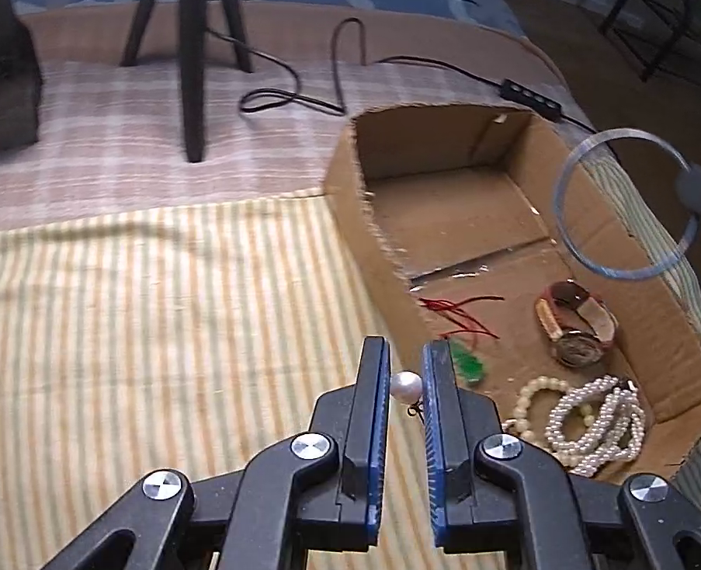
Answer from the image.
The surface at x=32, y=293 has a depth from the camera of 22.9 cm.
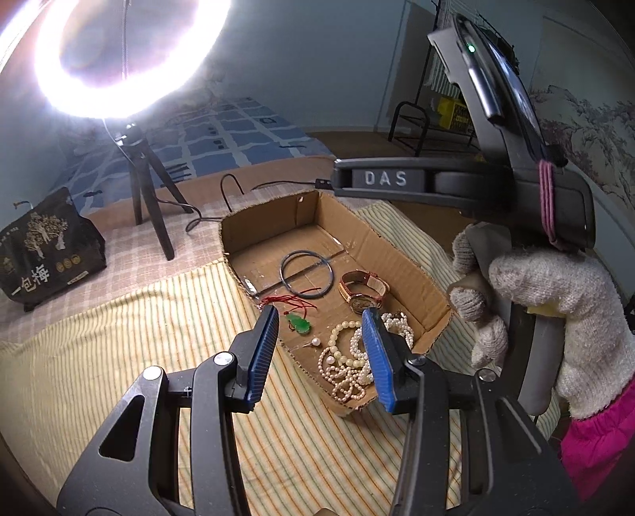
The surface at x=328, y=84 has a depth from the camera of 152.0 cm.
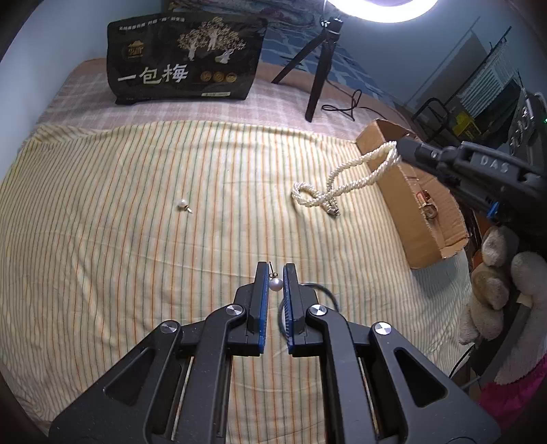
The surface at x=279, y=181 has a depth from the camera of 26.5 cm.
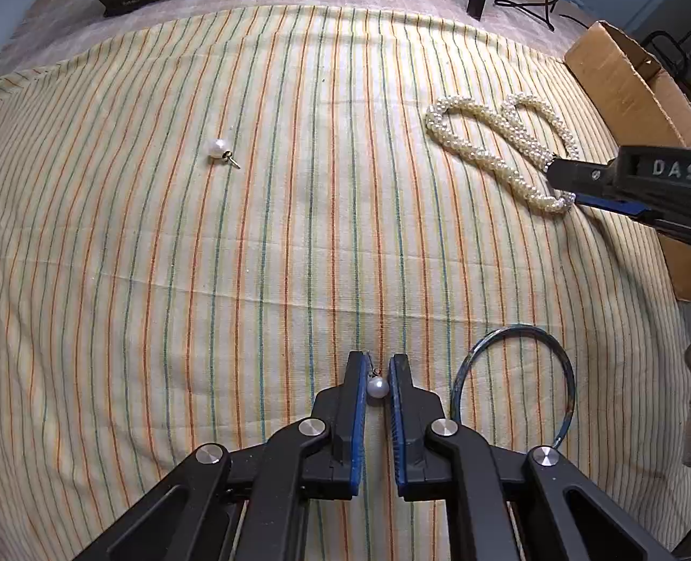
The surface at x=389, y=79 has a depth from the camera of 16.4 cm.
